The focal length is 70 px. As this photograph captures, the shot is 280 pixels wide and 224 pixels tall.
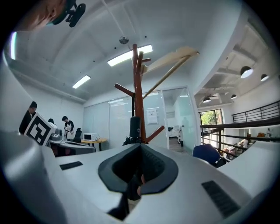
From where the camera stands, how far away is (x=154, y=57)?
2.042 metres

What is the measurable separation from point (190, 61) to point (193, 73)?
0.409 meters

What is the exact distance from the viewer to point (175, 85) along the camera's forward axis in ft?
6.919

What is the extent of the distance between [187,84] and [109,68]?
10.468ft

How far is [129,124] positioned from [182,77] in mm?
2670

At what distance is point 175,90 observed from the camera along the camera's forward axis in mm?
2170

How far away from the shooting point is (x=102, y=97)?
2.929 metres

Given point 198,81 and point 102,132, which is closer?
point 198,81

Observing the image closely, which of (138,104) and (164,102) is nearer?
(138,104)

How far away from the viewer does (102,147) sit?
8.005ft

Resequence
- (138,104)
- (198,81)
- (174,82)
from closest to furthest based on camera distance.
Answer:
(138,104) < (198,81) < (174,82)

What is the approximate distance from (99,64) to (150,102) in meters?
2.617

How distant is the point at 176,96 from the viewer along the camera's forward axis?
251.2 cm

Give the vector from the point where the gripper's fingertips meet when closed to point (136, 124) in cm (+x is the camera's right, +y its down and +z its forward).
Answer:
(-0.7, -1.4, 8.9)

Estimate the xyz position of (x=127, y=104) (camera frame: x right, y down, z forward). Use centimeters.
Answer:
(-52.0, -25.3, 246.1)

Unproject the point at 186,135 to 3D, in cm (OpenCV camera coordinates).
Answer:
(180.7, 95.7, 225.6)

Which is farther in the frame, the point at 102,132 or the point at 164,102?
the point at 102,132

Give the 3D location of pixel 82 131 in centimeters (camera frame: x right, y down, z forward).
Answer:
(-334.6, 115.8, 301.6)

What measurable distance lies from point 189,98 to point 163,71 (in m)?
1.404

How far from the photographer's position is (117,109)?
8.351ft

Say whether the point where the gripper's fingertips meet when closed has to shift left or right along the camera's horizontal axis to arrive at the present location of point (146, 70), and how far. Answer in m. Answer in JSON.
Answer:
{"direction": "right", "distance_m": 0.029}

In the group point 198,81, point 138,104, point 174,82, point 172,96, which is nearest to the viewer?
point 138,104

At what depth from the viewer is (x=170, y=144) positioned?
323.2cm

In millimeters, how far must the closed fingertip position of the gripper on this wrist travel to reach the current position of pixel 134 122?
94

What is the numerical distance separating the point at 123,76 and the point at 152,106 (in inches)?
76.89

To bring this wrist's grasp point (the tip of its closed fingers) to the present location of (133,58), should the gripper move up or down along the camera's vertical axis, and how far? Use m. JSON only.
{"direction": "up", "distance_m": 0.339}

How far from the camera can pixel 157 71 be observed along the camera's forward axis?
237.1cm
